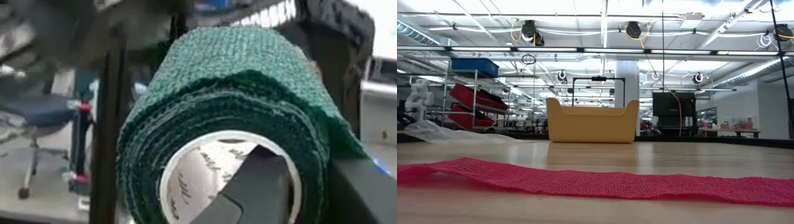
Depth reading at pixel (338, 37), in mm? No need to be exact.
587 millimeters
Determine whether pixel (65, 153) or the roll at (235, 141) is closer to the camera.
The roll at (235, 141)
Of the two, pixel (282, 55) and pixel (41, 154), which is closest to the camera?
Pixel (282, 55)
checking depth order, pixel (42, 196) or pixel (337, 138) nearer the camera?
Pixel (337, 138)
